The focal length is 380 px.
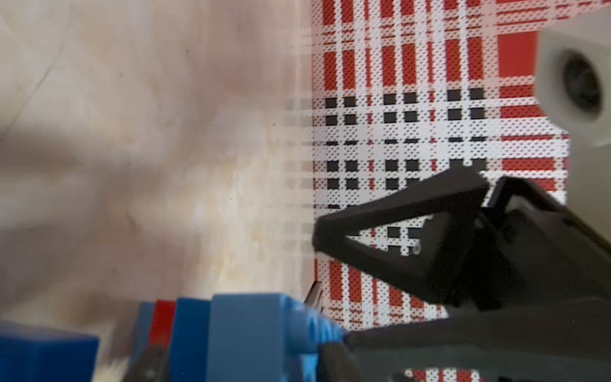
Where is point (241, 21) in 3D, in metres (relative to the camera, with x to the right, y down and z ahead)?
(-0.049, -0.122, 0.280)

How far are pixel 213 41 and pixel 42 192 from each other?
0.504 feet

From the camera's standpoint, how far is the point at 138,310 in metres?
0.157

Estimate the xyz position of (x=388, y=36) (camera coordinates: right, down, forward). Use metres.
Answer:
(0.143, -0.261, 0.696)

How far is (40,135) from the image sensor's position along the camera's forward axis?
0.101m

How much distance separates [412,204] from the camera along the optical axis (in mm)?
186

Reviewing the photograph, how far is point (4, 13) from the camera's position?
8.6 centimetres

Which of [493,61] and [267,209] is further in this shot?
[493,61]

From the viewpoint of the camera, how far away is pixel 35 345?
0.232ft

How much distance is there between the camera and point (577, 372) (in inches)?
4.86

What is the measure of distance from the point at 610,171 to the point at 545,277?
42 mm

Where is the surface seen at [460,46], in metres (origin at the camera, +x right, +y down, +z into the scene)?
(0.255, -0.232, 0.681)

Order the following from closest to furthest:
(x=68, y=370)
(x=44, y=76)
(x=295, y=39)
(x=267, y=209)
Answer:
(x=68, y=370) → (x=44, y=76) → (x=267, y=209) → (x=295, y=39)

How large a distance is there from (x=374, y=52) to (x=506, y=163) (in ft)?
0.897

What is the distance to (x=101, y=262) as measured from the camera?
0.434 feet

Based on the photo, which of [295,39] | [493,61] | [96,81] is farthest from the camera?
[493,61]

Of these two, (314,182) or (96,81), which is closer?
(96,81)

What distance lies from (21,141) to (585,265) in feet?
0.611

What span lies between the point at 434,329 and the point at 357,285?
24.46 inches

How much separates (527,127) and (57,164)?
0.716 meters

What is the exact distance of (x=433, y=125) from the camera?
0.699 meters

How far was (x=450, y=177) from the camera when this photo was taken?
19.7 centimetres
